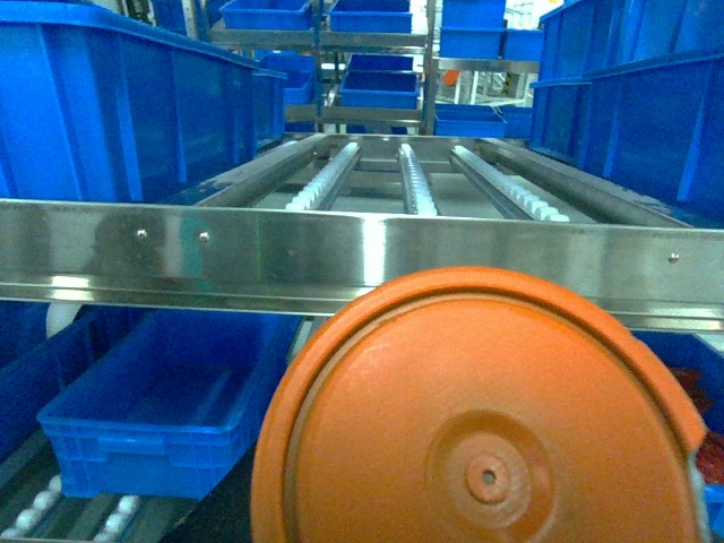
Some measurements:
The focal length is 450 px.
Q: Estimate the camera's range to pixel (x=451, y=379). I need it in cm.
A: Estimated at 8.6 cm.
Q: Estimate the camera's range to pixel (x=248, y=434). I need it in cm.
A: Estimated at 77.4 cm.
Q: Estimate the camera's range to pixel (x=432, y=425). I need it in cm.
A: Estimated at 8.5 cm.
Q: Estimate the camera's range to pixel (x=82, y=384). I need it in cm.
A: Estimated at 79.6 cm.
Q: Estimate the camera's range to pixel (x=82, y=408). I need it in cm.
A: Estimated at 78.4 cm.
Q: Estimate the camera's range to pixel (x=398, y=332). I need it in cm.
A: Estimated at 8.8 cm.
Q: Tell me if pixel (x=89, y=23) is nearer to the camera than 20 cm.
A: Nope.
Q: What is the distance between pixel (x=248, y=434) and pixel (x=451, y=379), measured point to point (cm)?
A: Somewhere around 76.3 cm.
